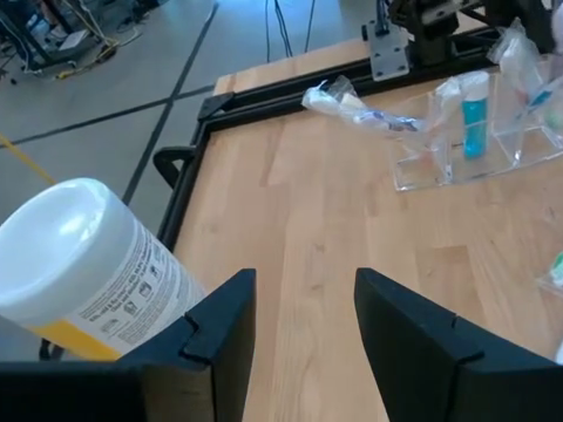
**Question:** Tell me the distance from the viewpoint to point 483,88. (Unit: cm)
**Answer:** 36.0 centimetres

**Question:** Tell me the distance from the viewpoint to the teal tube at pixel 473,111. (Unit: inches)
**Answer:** 15.0 inches

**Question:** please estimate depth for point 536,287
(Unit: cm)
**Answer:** 32.6 centimetres

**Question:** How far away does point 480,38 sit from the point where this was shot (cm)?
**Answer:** 53.3 centimetres

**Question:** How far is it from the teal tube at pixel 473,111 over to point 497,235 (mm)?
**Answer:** 123 millimetres

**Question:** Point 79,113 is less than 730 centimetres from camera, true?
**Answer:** yes

